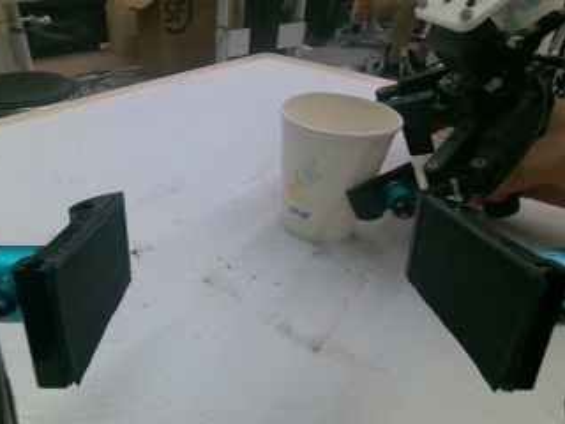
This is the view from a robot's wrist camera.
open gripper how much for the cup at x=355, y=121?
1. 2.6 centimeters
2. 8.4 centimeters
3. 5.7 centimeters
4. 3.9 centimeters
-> 3
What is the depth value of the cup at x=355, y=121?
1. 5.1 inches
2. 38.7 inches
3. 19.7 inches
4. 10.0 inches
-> 4
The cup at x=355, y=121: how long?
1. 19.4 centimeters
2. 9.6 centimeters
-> 2
